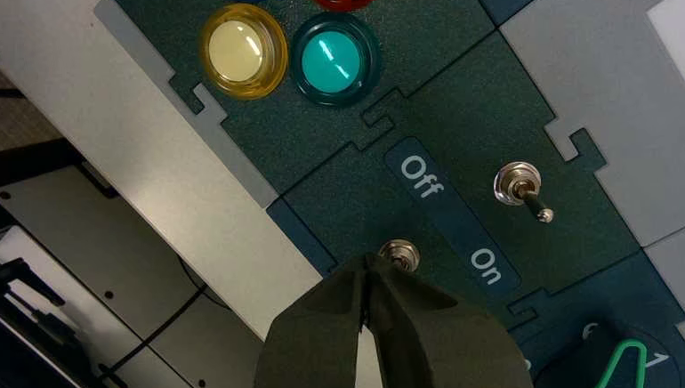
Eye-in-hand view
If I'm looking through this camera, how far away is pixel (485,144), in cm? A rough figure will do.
It's roughly 14 centimetres from the lens.
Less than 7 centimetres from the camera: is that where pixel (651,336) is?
no
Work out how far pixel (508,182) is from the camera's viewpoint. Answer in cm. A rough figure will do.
14 centimetres.
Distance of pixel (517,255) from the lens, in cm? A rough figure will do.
It's 15 centimetres away.
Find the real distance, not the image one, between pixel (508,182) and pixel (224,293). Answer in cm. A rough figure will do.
My estimate is 22 centimetres.
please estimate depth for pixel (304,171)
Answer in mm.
Pixel (304,171) sits about 147 millimetres away.
